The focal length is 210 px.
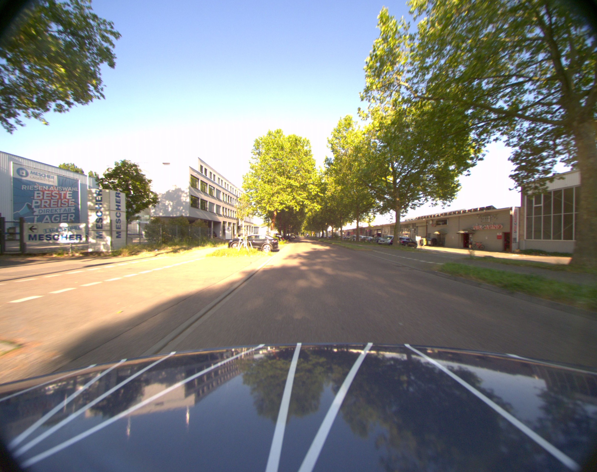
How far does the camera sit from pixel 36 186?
105 ft

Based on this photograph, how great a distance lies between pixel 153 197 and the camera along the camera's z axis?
1709 cm

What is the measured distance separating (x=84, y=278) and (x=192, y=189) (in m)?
29.5

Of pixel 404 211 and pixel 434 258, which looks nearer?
pixel 434 258

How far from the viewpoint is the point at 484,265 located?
23.3ft

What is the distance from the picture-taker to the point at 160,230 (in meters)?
19.3

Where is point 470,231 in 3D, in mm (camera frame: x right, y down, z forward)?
(25173, -1069, 30950)

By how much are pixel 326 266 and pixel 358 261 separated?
2.21 meters

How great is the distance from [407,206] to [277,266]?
897 inches

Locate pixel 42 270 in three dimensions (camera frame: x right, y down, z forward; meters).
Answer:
(-11.45, 1.44, 9.32)

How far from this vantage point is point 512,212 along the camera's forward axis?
24.0 meters

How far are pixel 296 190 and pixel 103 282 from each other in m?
24.2

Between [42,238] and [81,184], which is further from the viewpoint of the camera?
[81,184]

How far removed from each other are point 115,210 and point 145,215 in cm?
2472

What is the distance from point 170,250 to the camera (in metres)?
17.6

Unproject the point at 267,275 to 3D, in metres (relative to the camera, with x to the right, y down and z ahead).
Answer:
(-1.37, 1.62, 9.03)

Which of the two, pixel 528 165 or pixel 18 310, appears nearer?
pixel 18 310

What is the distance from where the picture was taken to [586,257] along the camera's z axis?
728 centimetres

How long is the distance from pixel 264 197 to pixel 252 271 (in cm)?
1741

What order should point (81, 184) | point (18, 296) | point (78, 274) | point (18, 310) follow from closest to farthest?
1. point (18, 310)
2. point (18, 296)
3. point (78, 274)
4. point (81, 184)

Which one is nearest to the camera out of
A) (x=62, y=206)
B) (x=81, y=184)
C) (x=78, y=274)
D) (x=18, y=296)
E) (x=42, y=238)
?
(x=18, y=296)

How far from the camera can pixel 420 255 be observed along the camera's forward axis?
11.7 meters

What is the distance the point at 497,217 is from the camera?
26.6 meters
